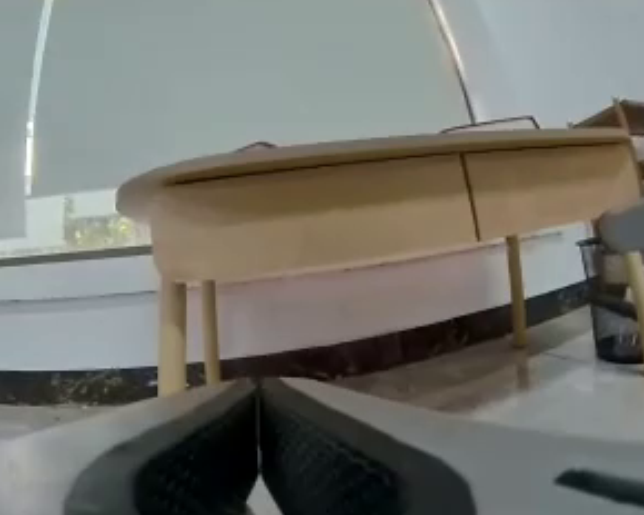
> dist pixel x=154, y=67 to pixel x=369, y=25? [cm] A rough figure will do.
90 centimeters
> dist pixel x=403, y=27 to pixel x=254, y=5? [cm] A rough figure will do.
65 centimeters
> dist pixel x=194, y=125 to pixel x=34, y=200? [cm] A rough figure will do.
61 centimeters
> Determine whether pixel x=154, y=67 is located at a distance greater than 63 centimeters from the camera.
Yep
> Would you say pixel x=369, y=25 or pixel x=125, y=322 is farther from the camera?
Pixel x=369, y=25
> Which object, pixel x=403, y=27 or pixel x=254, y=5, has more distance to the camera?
Pixel x=403, y=27
